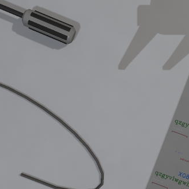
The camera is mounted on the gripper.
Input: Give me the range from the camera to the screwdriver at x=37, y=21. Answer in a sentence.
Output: The screwdriver at x=37, y=21 is at a depth of 25.2 centimetres.
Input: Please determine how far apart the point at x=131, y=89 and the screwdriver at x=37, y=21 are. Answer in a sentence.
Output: The direct distance between the point at x=131, y=89 and the screwdriver at x=37, y=21 works out to 14.2 centimetres.
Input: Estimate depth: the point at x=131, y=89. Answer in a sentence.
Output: The point at x=131, y=89 lies at roughly 27.7 centimetres from the camera.
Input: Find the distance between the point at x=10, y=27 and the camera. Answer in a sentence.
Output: The depth of the point at x=10, y=27 is 27.2 centimetres.
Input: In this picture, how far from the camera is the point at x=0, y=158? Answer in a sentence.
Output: The estimated depth of the point at x=0, y=158 from the camera is 27.3 centimetres.
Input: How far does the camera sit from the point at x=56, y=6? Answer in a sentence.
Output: The distance between the camera and the point at x=56, y=6 comes out to 27.4 centimetres.
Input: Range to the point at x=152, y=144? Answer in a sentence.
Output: Along the camera's viewing axis, the point at x=152, y=144 is 27.8 centimetres out.
